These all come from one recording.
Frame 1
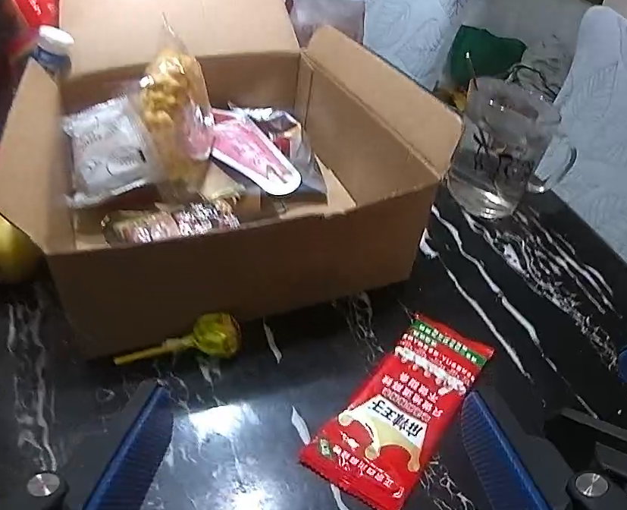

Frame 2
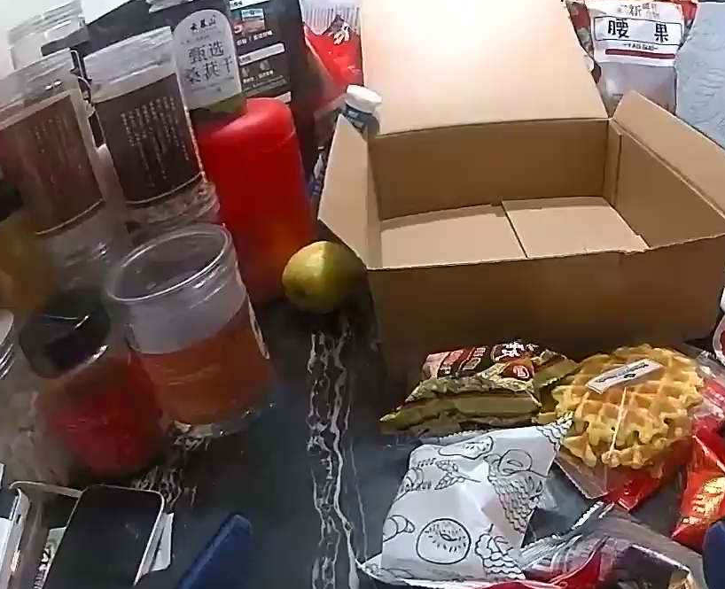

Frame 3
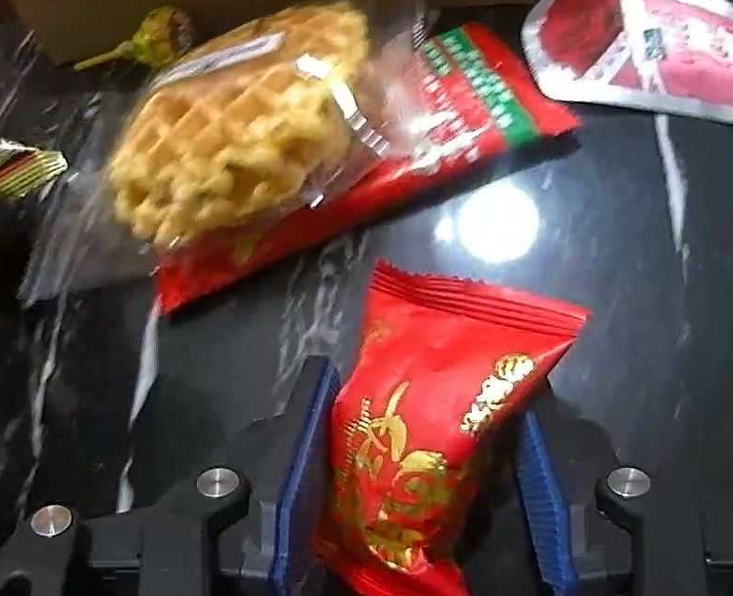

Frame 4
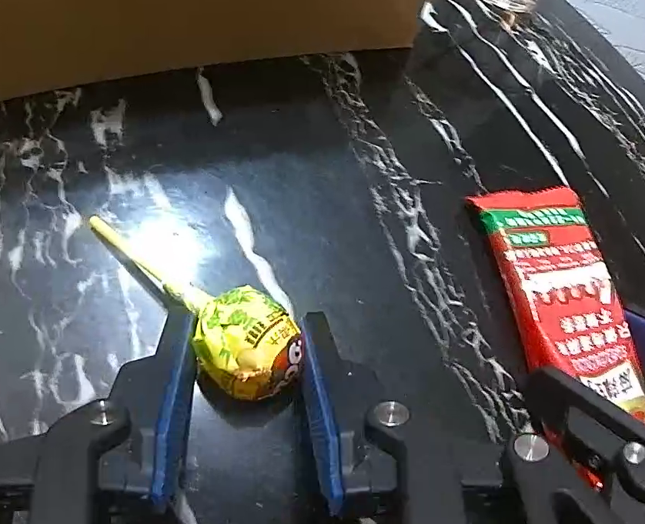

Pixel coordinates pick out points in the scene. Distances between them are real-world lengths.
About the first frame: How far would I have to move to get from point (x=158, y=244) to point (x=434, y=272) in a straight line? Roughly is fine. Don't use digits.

two hundred seventeen millimetres

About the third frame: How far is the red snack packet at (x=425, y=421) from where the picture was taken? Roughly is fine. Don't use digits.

one hundred two millimetres

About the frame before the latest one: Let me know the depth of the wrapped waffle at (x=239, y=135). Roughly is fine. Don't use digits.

one hundred thirty-five millimetres

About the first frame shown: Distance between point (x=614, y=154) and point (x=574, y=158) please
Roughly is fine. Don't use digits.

three hundred eighty millimetres

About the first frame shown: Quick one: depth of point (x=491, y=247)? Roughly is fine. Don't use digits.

three hundred eighty-three millimetres

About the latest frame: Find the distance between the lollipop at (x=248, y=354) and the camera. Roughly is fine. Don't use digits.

one hundred four millimetres

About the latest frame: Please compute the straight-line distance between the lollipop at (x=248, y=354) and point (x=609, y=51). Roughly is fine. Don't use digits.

three hundred eighty-nine millimetres

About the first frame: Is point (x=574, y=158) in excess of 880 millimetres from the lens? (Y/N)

N

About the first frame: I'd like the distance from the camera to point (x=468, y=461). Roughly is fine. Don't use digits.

two hundred thirty-seven millimetres

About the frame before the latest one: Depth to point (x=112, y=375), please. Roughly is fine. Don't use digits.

one hundred sixty-six millimetres

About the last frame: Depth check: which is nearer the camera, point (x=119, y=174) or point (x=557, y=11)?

point (x=119, y=174)

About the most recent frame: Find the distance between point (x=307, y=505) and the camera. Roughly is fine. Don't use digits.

one hundred fifteen millimetres

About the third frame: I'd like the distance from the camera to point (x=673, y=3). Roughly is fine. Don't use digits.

one hundred fifty-nine millimetres

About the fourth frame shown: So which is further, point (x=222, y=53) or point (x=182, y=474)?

point (x=222, y=53)

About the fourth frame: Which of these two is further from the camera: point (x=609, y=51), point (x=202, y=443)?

point (x=609, y=51)

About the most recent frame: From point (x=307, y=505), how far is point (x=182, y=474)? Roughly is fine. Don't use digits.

thirty-four millimetres

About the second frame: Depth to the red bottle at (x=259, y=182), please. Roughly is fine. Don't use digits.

three hundred ninety-seven millimetres

